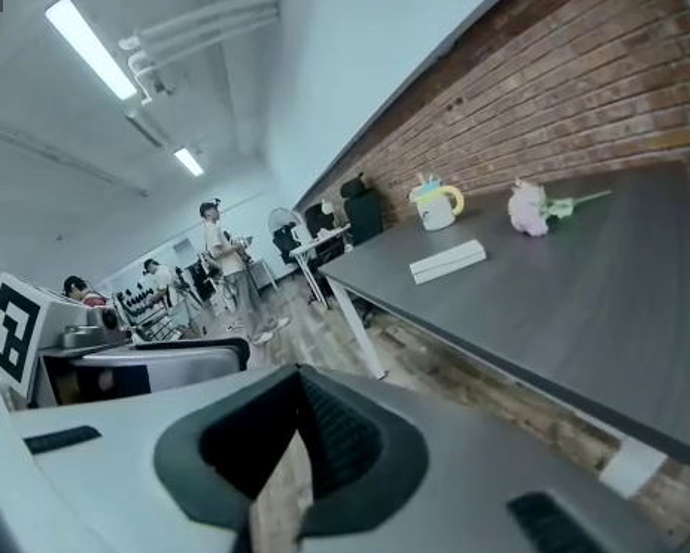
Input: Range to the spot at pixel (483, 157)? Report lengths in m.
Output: ~0.977 meters
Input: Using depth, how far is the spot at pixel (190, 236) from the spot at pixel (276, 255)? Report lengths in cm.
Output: ~196.3 centimeters
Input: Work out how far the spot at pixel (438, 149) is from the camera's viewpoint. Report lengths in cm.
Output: ~117.9 centimeters
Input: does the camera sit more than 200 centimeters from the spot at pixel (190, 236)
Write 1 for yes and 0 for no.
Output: 1
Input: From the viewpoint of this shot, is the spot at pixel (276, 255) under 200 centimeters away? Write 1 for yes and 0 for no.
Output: 0
